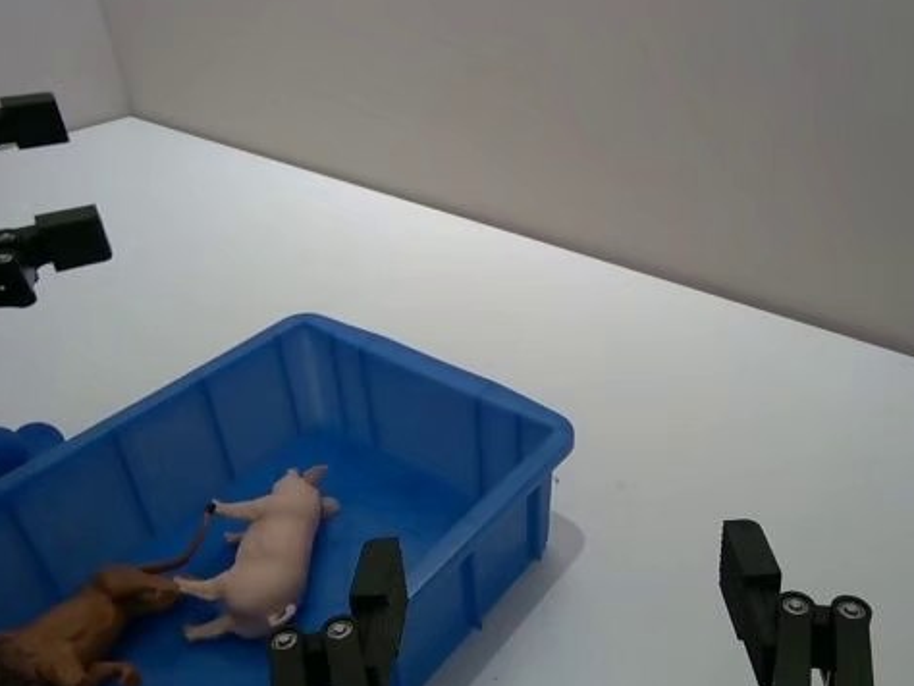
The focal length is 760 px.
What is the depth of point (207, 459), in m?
0.376
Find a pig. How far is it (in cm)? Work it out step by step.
Location: (259, 592)
Edges: (219, 634), (283, 477)
Size in pixels = √((283 − 219)² + (634 − 477)²) = 170 px
True size ≈ 7.5 cm
Depth = focal length × true size / size in pixels = 760 × 7.5 / 170 = 33.5 cm
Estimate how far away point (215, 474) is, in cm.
38.4
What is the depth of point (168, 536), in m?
0.366
